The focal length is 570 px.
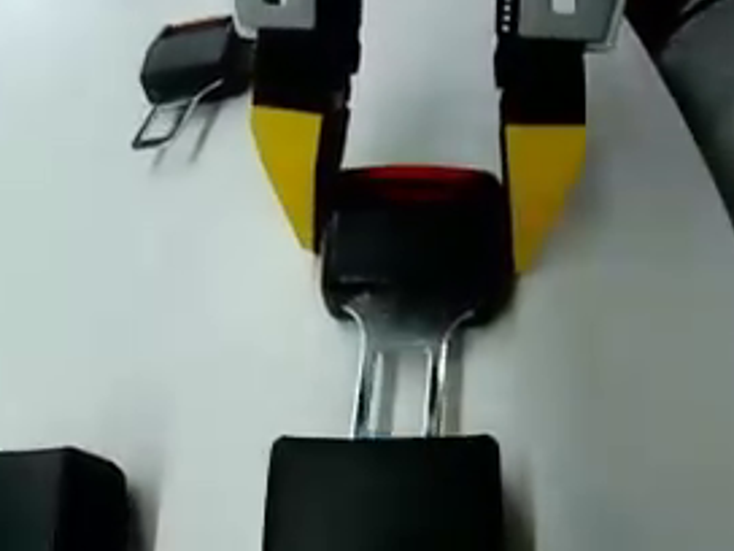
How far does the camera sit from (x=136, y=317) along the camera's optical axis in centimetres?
18.0

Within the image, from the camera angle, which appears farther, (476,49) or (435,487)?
(476,49)

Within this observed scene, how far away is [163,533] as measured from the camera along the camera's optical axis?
13.7 centimetres

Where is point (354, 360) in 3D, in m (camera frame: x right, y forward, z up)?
(-0.003, 0.161, -0.024)

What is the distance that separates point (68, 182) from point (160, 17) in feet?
0.479

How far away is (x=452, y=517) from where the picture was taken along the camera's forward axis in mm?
104

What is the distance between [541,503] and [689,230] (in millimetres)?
110

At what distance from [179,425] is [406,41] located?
196 mm

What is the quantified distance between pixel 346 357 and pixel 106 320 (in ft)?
0.283

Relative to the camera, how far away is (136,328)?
0.178m

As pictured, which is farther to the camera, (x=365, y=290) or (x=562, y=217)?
(x=562, y=217)

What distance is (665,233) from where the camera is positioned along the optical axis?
0.577 feet

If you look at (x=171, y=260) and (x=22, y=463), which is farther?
(x=171, y=260)

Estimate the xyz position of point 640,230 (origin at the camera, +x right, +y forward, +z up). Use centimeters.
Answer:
(9.1, 17.7, 1.8)

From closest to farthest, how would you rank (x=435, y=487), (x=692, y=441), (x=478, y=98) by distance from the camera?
(x=435, y=487) → (x=692, y=441) → (x=478, y=98)

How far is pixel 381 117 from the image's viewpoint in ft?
0.728

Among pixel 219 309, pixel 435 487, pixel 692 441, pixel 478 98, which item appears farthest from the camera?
pixel 478 98

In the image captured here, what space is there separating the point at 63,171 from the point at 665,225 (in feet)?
0.818

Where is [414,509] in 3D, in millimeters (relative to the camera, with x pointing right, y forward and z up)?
(9, 106, -46)

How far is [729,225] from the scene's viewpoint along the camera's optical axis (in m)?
0.176

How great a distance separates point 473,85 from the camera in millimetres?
229

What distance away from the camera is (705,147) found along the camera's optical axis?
8.35 inches

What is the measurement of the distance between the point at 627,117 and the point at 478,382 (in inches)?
5.31
